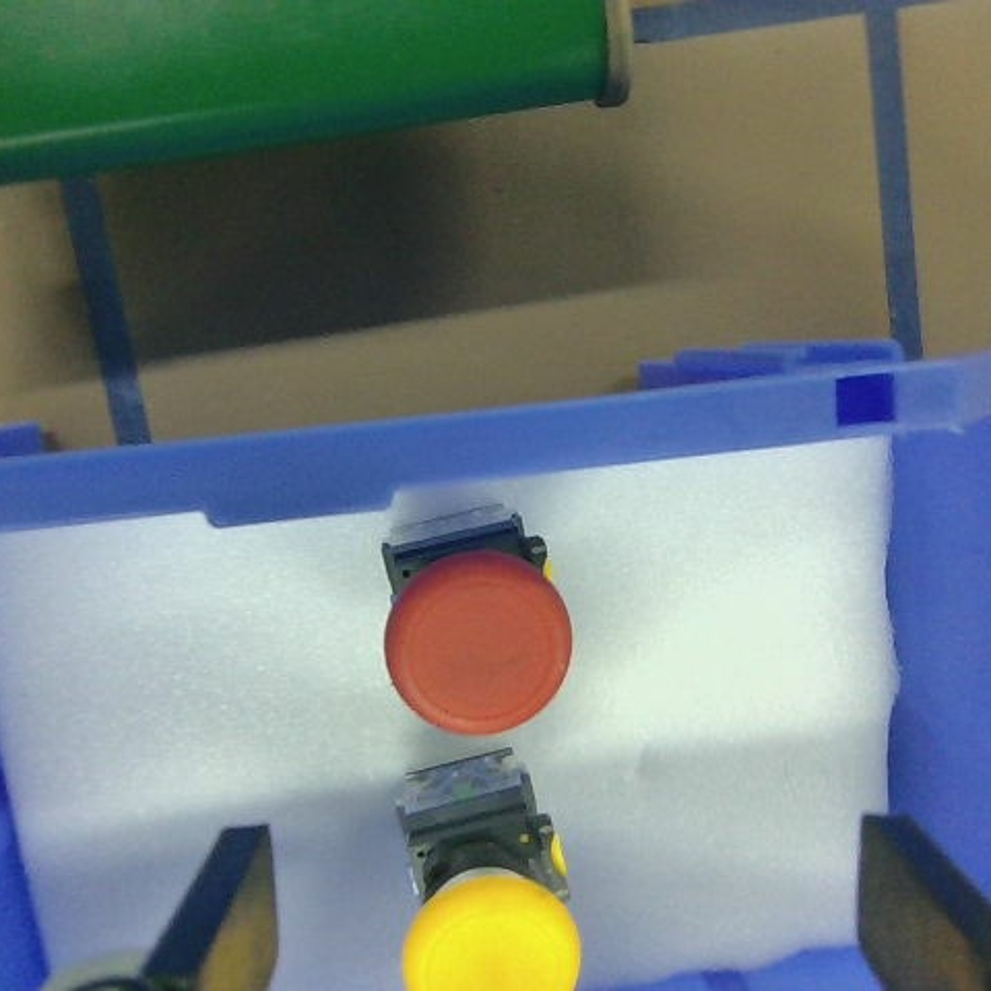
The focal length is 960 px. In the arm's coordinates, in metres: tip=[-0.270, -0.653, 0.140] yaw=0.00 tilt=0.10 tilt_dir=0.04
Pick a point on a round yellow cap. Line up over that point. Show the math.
Round yellow cap: at (496, 930)
Where the gripper would land: (482, 633)
Gap right in the image ~ -0.008 m
Gap up in the image ~ -0.037 m
Image right, in the arm's axes = (cos(yaw), sin(yaw)) = (cos(0.00), sin(0.00)) = (1.000, 0.000)
Image up, in the arm's axes = (-sin(yaw), cos(yaw)) = (0.000, 1.000)
Move = gap right * image right + gap up * image up = -0.008 * (1.000, 0.000) + (-0.037) * (0.000, 1.000) = (-0.008, -0.037) m
Target = tip + move = (-0.270, -0.653) + (-0.008, -0.037) = (-0.278, -0.690) m
Length of the move = sqrt((-0.008)**2 + (-0.037)**2) = 0.038 m
Lined up before moving (within 0.02 m)? 0.038 >= 0.02, so no
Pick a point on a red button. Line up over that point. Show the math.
Red button: at (477, 634)
Where the gripper would land: (482, 633)
Gap right in the image ~ -0.010 m
Gap up in the image ~ 0.026 m
Image right, in the arm's axes = (cos(yaw), sin(yaw)) = (cos(0.00), sin(0.00)) = (1.000, 0.000)
Image up, in the arm's axes = (-sin(yaw), cos(yaw)) = (0.000, 1.000)
Move = gap right * image right + gap up * image up = -0.010 * (1.000, 0.000) + 0.026 * (0.000, 1.000) = (-0.010, 0.026) m
Target = tip + move = (-0.270, -0.653) + (-0.010, 0.026) = (-0.280, -0.627) m
Length of the move = sqrt((-0.010)**2 + 0.026**2) = 0.028 m
Lined up before moving (within 0.02 m)? 0.028 >= 0.02, so no
